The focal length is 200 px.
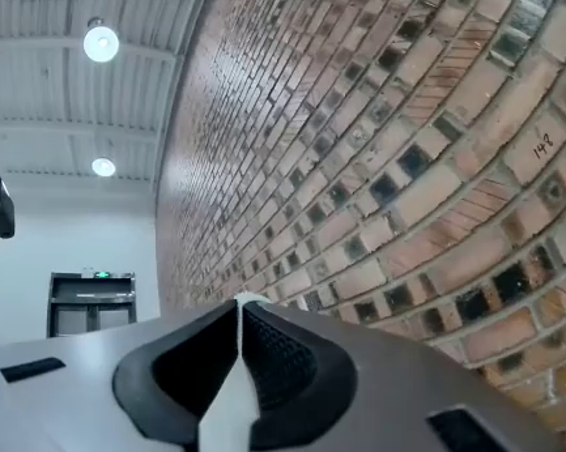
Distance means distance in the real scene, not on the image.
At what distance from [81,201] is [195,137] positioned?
4.992 m

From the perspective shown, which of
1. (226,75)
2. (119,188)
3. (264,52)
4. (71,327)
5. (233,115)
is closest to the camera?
(264,52)

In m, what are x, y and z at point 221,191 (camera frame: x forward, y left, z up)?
(0.936, 0.303, 0.172)

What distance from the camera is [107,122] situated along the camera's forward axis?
2947 millimetres

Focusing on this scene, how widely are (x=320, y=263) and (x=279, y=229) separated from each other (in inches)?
6.94

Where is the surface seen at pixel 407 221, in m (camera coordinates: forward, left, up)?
(0.331, -0.217, 0.005)

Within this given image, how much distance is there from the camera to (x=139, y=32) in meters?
1.879

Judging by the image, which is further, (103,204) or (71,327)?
(103,204)

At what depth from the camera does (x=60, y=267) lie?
2645 millimetres

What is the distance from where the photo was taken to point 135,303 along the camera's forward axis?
3389 mm

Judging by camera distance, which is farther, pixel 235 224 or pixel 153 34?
pixel 153 34

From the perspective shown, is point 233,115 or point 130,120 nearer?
point 233,115

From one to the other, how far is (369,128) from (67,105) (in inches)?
212.14

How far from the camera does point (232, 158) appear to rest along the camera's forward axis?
33.42 inches

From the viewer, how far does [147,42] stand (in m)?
2.108

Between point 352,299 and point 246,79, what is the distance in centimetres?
93.0

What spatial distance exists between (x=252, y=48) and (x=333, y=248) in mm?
915

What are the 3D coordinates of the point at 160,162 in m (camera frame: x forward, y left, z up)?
(4.099, 3.012, 1.563)

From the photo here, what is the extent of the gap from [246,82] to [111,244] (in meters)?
4.974

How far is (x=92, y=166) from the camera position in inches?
140.61

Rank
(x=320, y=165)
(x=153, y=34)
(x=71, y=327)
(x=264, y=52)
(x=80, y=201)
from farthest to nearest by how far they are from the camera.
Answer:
1. (x=80, y=201)
2. (x=71, y=327)
3. (x=153, y=34)
4. (x=264, y=52)
5. (x=320, y=165)

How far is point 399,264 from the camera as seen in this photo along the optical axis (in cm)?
34.2

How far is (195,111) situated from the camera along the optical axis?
4.766ft
